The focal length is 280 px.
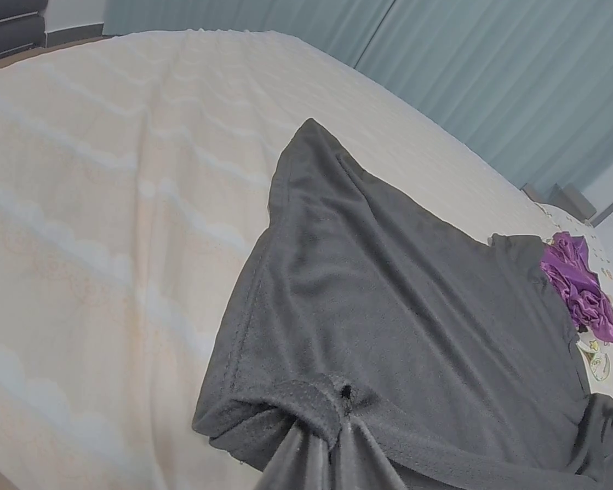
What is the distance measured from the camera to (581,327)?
0.398 meters

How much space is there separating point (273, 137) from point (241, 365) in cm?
27.4

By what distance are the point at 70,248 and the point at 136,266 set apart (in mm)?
42

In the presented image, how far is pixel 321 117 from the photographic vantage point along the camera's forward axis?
46.1 centimetres

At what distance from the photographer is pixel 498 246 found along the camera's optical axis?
42.5 centimetres

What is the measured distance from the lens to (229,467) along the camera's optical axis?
0.105 meters

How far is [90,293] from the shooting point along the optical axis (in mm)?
130

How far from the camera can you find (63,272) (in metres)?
0.129

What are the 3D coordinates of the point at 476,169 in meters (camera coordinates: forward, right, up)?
(0.917, 0.607, 0.285)

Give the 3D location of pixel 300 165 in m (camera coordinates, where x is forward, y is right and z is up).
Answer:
(0.299, -0.007, 0.084)

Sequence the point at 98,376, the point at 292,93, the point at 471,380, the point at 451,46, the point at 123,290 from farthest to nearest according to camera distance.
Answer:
1. the point at 451,46
2. the point at 292,93
3. the point at 471,380
4. the point at 123,290
5. the point at 98,376

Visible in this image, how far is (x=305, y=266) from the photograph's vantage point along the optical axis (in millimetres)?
208

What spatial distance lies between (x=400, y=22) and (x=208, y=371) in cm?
167.9

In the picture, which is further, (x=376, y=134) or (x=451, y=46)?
(x=451, y=46)

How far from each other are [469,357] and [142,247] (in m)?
0.268

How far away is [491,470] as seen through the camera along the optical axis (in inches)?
5.46

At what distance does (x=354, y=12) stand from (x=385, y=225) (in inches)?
58.86

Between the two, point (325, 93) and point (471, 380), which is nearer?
point (471, 380)

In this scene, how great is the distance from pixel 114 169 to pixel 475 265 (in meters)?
0.410

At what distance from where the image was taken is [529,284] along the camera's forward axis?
1.330 ft

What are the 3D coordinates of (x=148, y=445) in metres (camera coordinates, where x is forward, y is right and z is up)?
(0.099, -0.072, -0.086)

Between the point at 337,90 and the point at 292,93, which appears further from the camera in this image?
the point at 337,90

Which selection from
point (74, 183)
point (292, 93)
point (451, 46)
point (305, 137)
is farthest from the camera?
point (451, 46)
